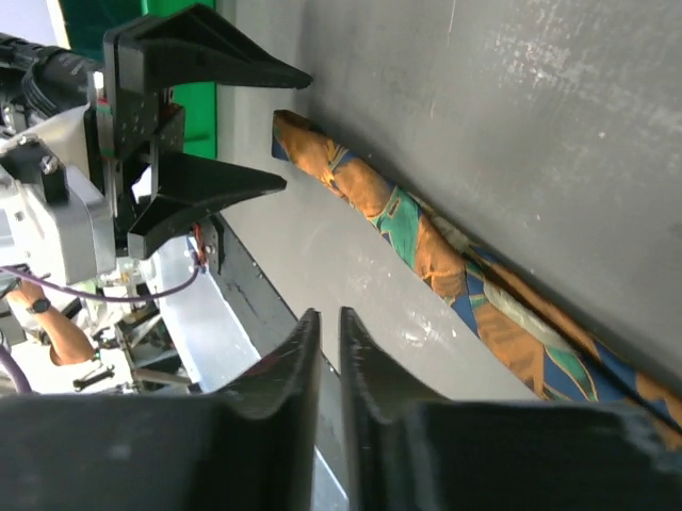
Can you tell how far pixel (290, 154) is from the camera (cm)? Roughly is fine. Roughly 27 cm from the viewpoint.
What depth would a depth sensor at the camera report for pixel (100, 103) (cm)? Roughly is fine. I'd estimate 19 cm.
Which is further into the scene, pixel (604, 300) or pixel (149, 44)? Pixel (149, 44), it's more distant.
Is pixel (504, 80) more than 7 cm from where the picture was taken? Yes.
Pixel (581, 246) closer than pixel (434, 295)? Yes.
